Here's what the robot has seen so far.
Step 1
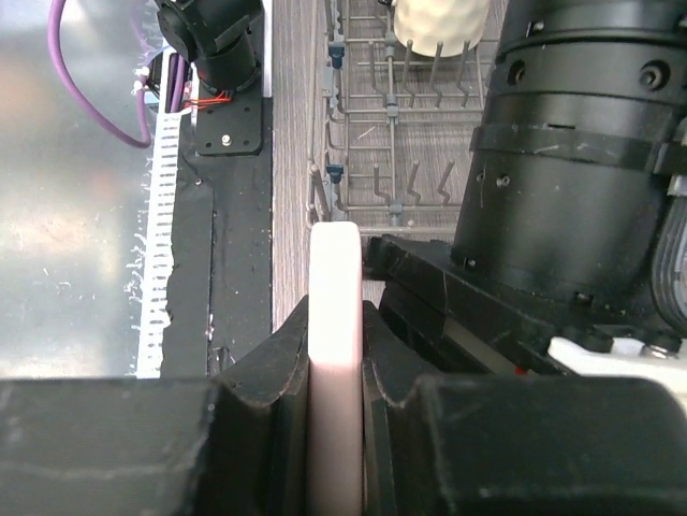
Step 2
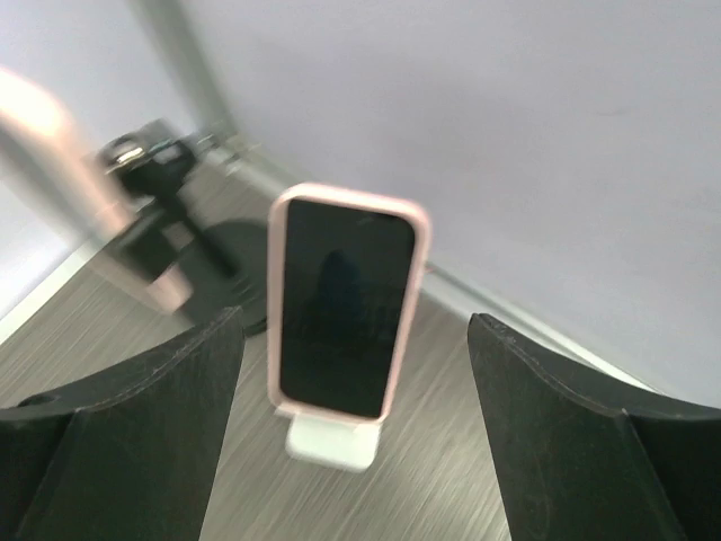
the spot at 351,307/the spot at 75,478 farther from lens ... the spot at 351,307
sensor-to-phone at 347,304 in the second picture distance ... 0.234 m
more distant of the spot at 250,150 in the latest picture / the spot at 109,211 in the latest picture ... the spot at 250,150 in the latest picture
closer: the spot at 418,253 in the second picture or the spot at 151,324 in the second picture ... the spot at 418,253 in the second picture
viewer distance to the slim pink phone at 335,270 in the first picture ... 0.096 m
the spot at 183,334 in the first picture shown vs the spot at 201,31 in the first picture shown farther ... the spot at 183,334 in the first picture shown
